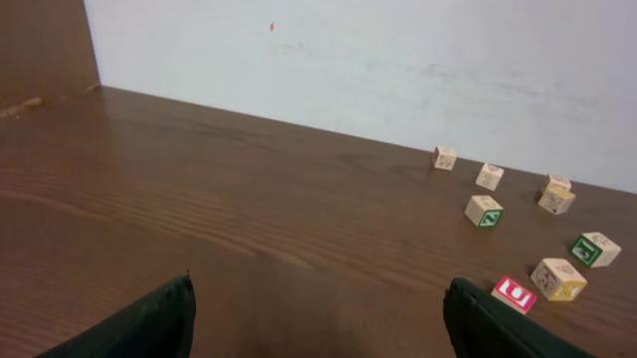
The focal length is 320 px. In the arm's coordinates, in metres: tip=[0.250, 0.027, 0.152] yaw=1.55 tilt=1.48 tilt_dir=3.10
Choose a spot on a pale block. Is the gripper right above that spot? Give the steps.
Pale block: at (560, 282)
Spot straight below the gripper: below the image
Gap right in the image ~ 0.262 m
Gap up in the image ~ 0.152 m
Image right, in the arm's axes = (cos(yaw), sin(yaw)) = (cos(1.55), sin(1.55)) = (0.021, 1.000)
Image up, in the arm's axes = (-sin(yaw), cos(yaw)) = (-1.000, 0.021)
Move = gap right * image right + gap up * image up = 0.262 * (0.021, 1.000) + 0.152 * (-1.000, 0.021) = (-0.146, 0.265) m
Goal = tip + move = (0.250, 0.027) + (-0.146, 0.265) = (0.104, 0.292) m
Distance to move = sqrt((-0.146)**2 + 0.265**2) = 0.303 m
Lined up (within 0.02 m)? 0.303 >= 0.02, so no
